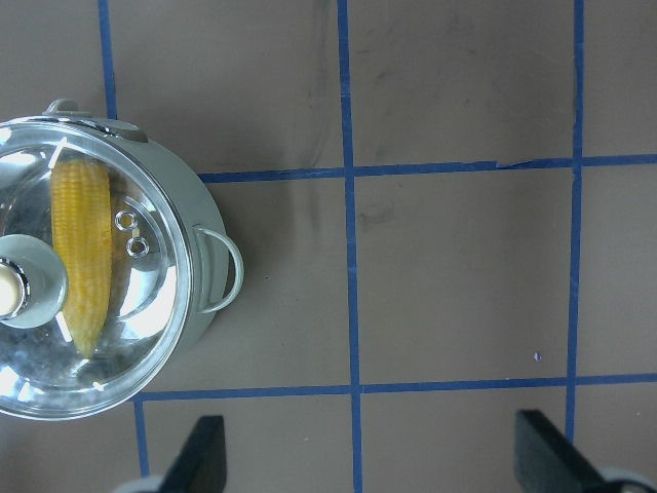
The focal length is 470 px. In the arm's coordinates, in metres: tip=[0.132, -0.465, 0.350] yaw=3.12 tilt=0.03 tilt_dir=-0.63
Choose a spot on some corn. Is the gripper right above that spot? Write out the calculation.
Corn: pixel (80, 211)
Going straight down, the gripper lands at: (350, 274)
Gap right in the picture ≈ -0.235 m
Gap up in the picture ≈ 0.074 m
Picture right, in the arm's axes = (cos(yaw), sin(yaw)) = (cos(3.12), sin(3.12)) = (-1.000, 0.022)
Picture up, in the arm's axes = (-sin(yaw), cos(yaw)) = (-0.022, -1.000)
Move = gap right * picture right + gap up * picture up = -0.235 * (-1.000, 0.022) + 0.074 * (-0.022, -1.000) = (0.233, -0.079) m
New position = tip + move = (0.132, -0.465) + (0.233, -0.079) = (0.365, -0.544) m
Length of the move = sqrt(0.233^2 + (-0.079)^2) = 0.246 m
Lined up (within 0.02 m)? 0.246 >= 0.02, so no
